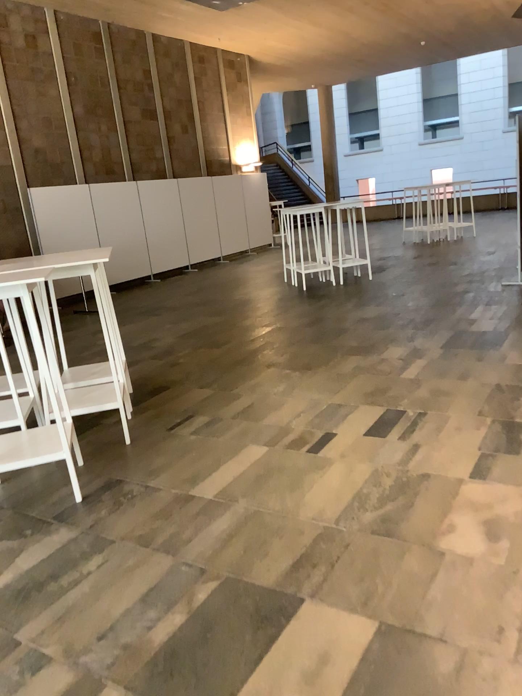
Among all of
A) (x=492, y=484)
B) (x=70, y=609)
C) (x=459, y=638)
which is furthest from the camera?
(x=492, y=484)

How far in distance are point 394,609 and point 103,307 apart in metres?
2.53

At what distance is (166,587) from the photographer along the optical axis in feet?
7.39

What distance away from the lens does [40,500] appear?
3.05 metres

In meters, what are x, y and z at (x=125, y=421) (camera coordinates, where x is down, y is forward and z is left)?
(0.54, 3.85, 0.90)

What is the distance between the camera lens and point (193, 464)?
10.8ft

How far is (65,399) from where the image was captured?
3.45 meters

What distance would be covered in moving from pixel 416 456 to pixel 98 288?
2189 mm

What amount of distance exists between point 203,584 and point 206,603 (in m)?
0.11

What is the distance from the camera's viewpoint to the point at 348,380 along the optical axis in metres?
4.36

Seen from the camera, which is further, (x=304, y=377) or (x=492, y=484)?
(x=304, y=377)

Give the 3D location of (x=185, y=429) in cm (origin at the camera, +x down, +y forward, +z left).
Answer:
(58, 378, 49)

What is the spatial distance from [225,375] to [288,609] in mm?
2818

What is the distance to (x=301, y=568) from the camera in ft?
7.45

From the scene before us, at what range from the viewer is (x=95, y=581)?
2.33 metres

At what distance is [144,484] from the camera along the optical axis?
123 inches

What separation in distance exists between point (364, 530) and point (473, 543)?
17.2 inches

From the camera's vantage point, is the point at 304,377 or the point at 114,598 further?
the point at 304,377

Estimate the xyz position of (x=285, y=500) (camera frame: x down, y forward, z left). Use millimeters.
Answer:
(770, 2783, -124)

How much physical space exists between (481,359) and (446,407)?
38.5 inches

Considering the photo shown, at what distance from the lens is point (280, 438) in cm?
351

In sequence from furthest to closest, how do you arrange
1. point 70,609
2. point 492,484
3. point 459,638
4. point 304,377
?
1. point 304,377
2. point 492,484
3. point 70,609
4. point 459,638
